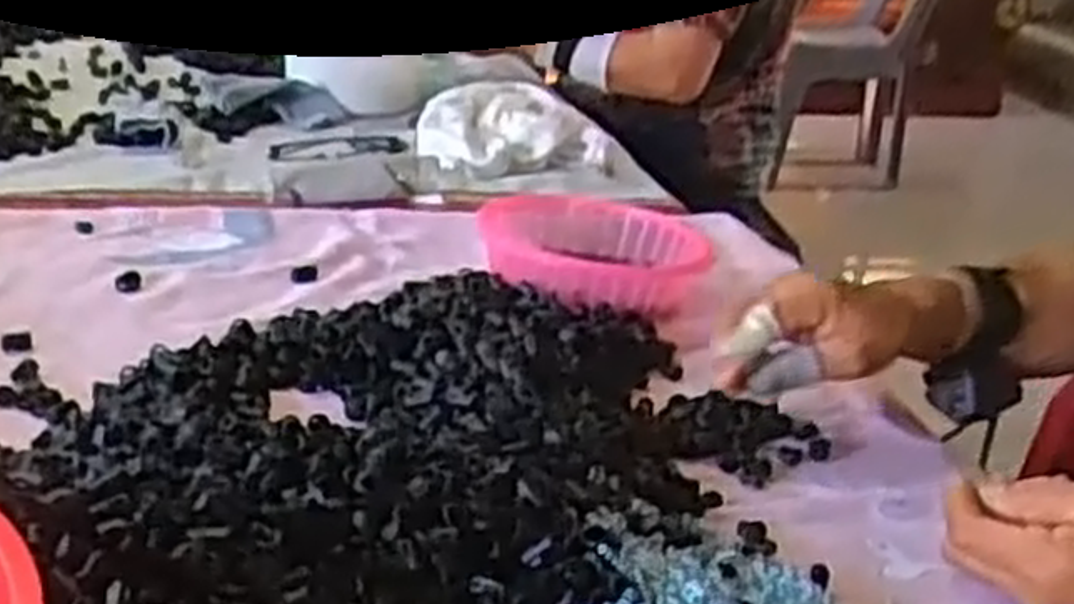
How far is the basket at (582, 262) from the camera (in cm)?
97.2
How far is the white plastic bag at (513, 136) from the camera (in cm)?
128.1
